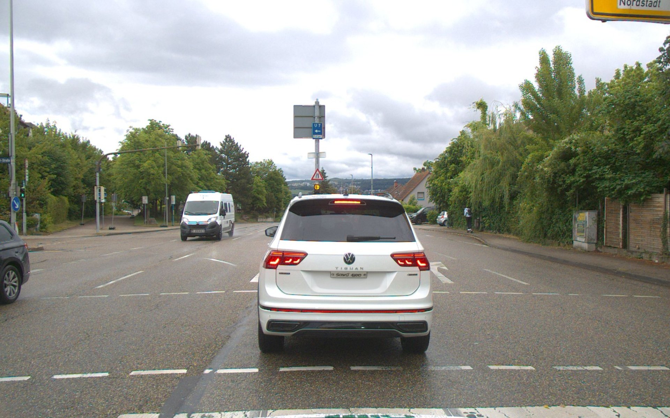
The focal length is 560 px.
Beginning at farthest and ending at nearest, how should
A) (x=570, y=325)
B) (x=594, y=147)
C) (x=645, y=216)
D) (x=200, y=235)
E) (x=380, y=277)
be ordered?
(x=200, y=235), (x=594, y=147), (x=645, y=216), (x=570, y=325), (x=380, y=277)

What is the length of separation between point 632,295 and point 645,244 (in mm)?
8181

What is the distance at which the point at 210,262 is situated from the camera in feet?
55.1

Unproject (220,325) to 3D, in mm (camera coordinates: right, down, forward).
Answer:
(-1551, 1480, 7301)

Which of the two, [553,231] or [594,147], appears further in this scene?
[553,231]

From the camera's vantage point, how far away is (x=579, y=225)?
2097 centimetres

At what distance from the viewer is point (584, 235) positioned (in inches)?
813

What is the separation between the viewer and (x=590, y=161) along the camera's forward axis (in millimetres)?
19521

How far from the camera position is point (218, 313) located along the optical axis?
8.32 m

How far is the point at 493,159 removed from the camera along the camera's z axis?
111ft

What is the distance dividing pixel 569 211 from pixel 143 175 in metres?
45.2

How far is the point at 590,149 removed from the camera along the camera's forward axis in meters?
19.6

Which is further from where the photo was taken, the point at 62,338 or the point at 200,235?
the point at 200,235

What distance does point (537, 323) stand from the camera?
25.4 feet

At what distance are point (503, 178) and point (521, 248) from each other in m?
10.8

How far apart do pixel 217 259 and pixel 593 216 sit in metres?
13.3

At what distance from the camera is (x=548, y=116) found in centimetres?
2380

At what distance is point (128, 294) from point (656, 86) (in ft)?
51.9

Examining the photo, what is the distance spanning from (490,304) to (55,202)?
138 ft

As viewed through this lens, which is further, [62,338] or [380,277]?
[62,338]

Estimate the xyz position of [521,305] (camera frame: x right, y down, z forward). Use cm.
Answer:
(298, 157, 926)

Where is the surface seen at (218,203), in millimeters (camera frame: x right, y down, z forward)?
(-7009, -86, 32508)

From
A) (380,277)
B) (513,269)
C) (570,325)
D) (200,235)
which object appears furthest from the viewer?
(200,235)
